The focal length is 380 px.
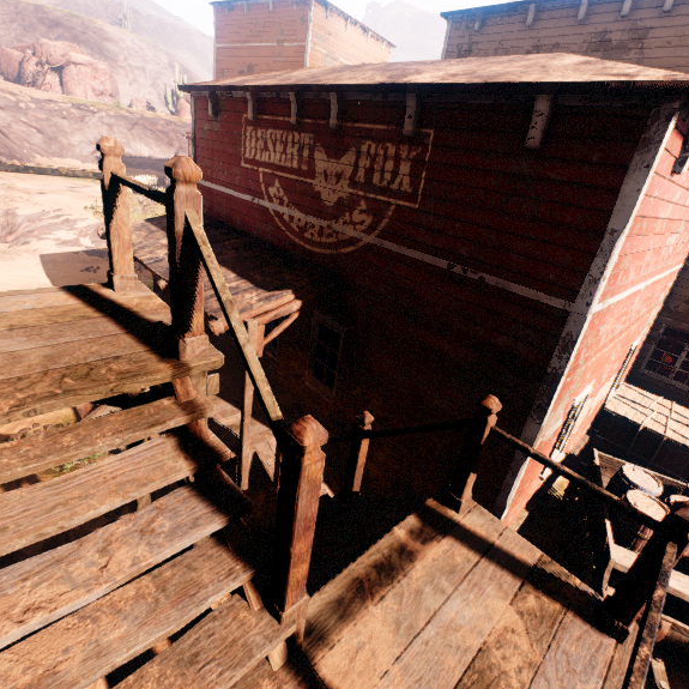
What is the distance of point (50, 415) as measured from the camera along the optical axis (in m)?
8.84

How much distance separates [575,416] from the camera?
672 cm

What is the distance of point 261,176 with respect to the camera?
802 centimetres

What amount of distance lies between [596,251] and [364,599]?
3.90m

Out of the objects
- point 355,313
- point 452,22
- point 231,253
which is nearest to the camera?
point 355,313

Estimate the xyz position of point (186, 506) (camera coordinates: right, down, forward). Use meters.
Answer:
(-0.87, 0.89, 2.19)

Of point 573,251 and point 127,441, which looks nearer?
point 127,441

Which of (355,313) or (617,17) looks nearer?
(355,313)

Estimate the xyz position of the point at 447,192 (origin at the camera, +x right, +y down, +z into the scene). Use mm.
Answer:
(1383, -2042, 5002)

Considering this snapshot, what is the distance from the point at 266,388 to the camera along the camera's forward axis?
1911 millimetres

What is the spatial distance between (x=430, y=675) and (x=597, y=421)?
943 cm

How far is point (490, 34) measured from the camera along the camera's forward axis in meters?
11.8

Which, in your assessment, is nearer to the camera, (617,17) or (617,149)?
(617,149)

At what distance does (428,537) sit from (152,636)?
215 centimetres

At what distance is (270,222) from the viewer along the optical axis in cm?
811

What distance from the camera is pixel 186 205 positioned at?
2.10 m

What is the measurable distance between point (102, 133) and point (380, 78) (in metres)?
41.2

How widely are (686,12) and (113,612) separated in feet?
48.2

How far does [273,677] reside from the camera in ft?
6.90

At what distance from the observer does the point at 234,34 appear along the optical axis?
2277cm

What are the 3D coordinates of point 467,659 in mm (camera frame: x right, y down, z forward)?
(793, 2005, 2500)

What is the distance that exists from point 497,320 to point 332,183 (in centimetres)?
370

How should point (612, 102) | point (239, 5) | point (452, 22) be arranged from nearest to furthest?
point (612, 102)
point (452, 22)
point (239, 5)
